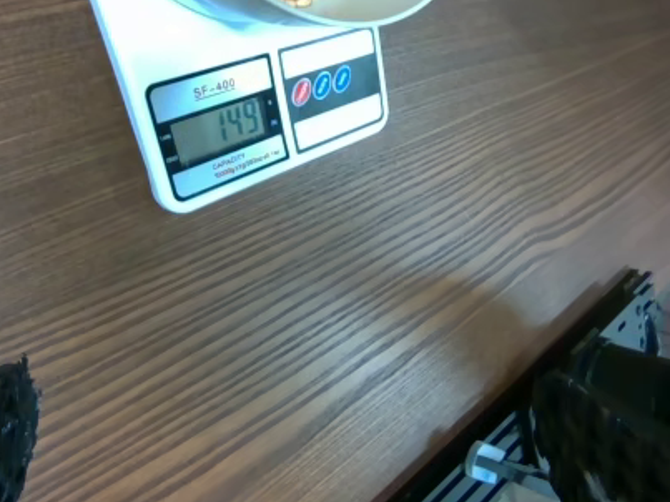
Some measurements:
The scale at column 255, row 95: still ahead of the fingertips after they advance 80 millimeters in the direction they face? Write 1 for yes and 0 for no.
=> 1
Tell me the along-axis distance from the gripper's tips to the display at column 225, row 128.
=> Roughly 17.9 centimeters.
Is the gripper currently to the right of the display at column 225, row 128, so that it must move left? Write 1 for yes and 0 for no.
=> 1
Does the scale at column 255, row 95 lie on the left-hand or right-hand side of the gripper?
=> Left.
